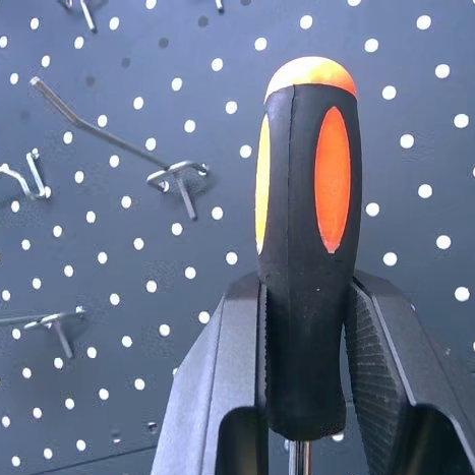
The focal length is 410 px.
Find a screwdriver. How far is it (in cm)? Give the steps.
Location: (308, 172)
Endpoints: (258, 271), (352, 273)
Size in the image = sqrt((352 - 258)^2 + (273 - 271)^2) = 94 px
Real size ≈ 2.0 cm
Distance = focal length * real size / size in the image = 410 * 2.0 / 94 = 8.7 cm
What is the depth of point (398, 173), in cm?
18.2
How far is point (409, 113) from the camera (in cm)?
18.1
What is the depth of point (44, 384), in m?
0.233
